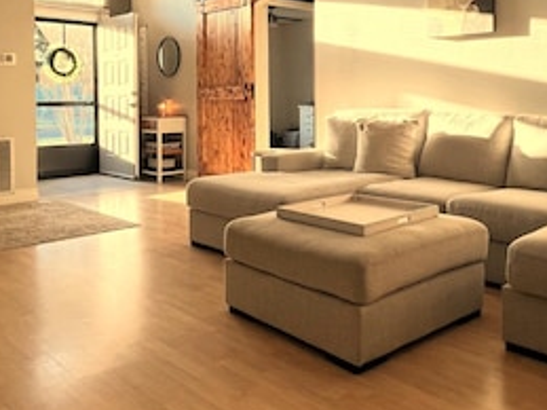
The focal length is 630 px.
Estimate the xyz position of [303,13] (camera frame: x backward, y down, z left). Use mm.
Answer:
(-9792, -3048, -488)

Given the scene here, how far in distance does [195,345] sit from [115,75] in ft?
19.3

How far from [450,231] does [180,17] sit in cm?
556

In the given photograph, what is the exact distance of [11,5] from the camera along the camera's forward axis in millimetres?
6042

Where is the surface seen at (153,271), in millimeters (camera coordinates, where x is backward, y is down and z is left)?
(-3828, 378, 695)

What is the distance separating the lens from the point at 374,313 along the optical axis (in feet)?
7.88

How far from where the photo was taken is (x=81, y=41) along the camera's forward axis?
27.1 feet

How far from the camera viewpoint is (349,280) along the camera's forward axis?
93.2 inches

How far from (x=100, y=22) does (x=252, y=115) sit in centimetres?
290

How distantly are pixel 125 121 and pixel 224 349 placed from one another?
5614mm

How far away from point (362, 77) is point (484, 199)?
2219 mm

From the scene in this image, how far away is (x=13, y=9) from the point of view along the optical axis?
19.9 feet

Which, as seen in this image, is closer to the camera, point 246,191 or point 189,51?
point 246,191

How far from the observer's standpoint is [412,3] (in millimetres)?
4772

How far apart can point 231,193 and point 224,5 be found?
10.9ft

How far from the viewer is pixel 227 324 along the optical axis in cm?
293

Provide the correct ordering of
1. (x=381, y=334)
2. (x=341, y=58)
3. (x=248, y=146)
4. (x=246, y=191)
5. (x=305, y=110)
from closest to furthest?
(x=381, y=334) → (x=246, y=191) → (x=341, y=58) → (x=248, y=146) → (x=305, y=110)

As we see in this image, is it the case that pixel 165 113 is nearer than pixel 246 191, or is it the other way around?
pixel 246 191

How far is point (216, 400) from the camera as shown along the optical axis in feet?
7.33

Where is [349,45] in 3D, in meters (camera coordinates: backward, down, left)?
(-5.35, -1.39, -0.67)

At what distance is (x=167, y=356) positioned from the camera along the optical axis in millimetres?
2610

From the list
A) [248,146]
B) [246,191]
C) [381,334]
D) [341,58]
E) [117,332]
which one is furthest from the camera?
[248,146]

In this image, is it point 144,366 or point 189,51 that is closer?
point 144,366
